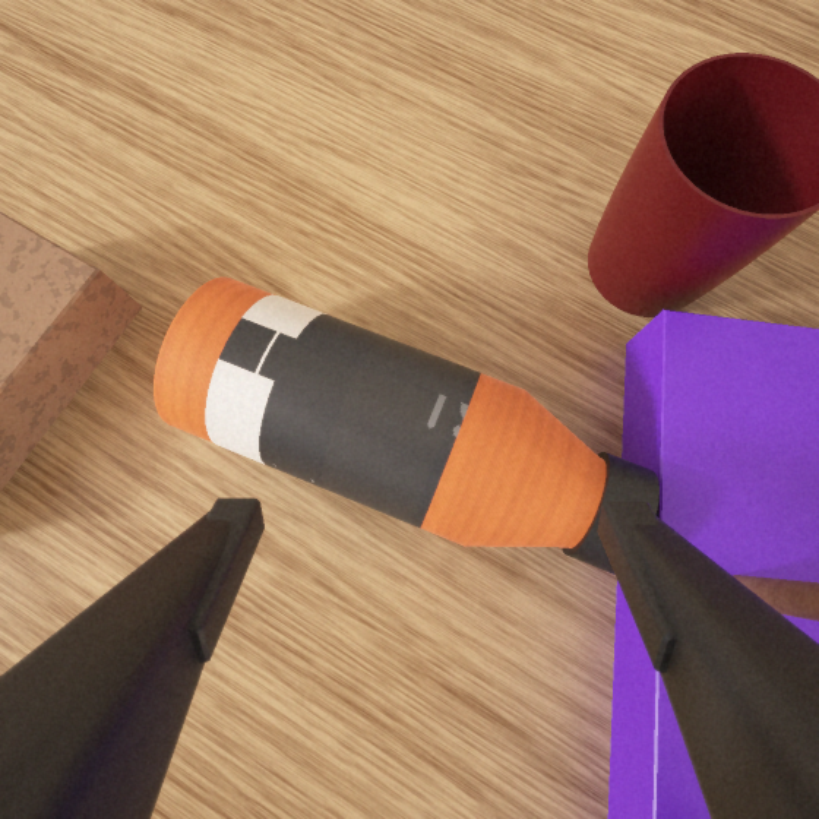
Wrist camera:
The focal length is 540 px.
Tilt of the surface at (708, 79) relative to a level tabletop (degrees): 90°
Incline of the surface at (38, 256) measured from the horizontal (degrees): 0°
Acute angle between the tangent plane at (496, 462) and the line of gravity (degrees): 83°
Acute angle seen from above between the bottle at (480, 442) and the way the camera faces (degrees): 69°
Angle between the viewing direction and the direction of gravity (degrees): 14°
